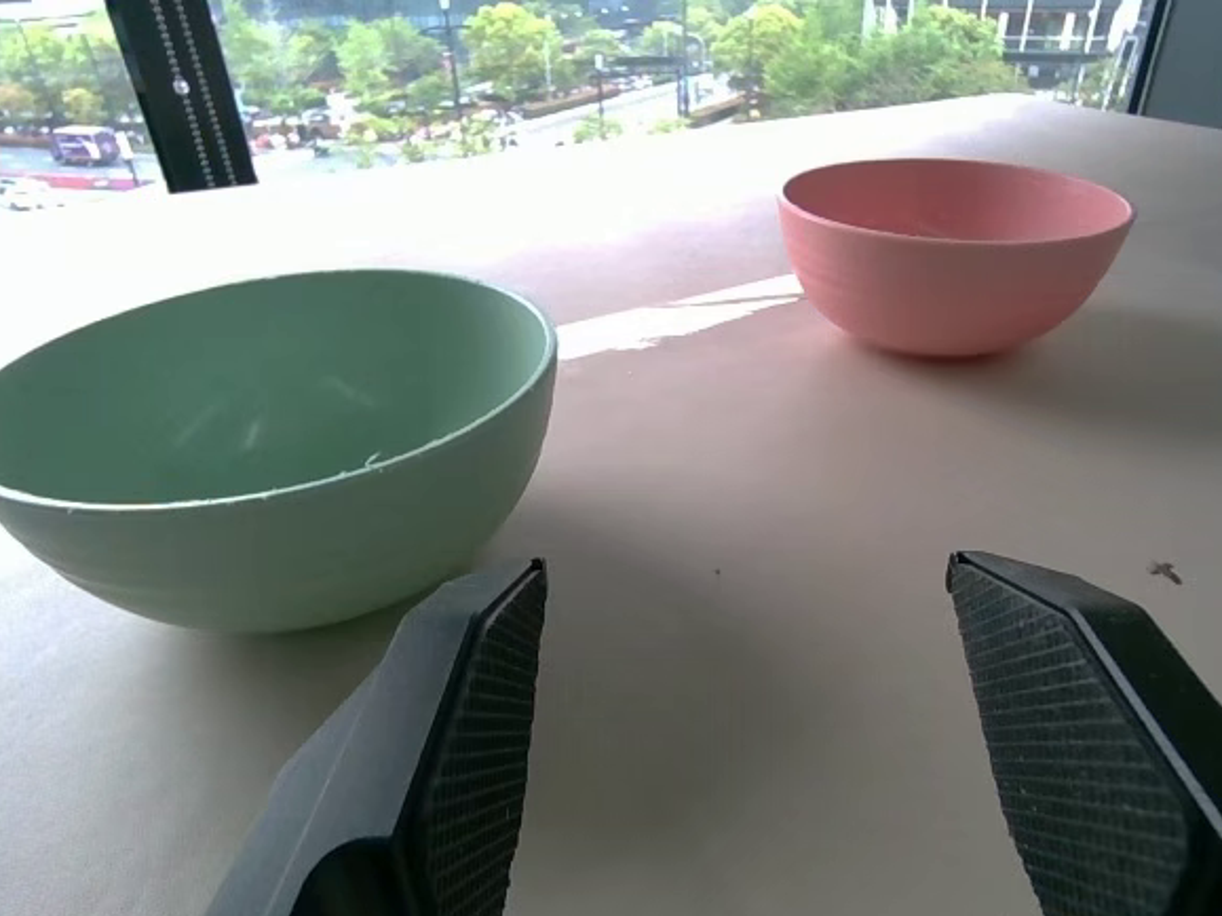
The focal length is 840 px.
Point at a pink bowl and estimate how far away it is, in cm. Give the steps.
Location: (948, 258)
Edges: (790, 257), (1113, 257)
Span in pixels = 1113 - 790 = 323 px
Real span ≈ 11.8 cm
Distance from the camera = focal length * real span / span in pixels = 840 * 11.8 / 323 = 30.7 cm
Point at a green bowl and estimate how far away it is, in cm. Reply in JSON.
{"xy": [290, 452], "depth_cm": 24.9}
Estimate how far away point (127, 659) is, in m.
0.207
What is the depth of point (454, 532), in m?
0.178
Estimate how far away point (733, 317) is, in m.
0.400
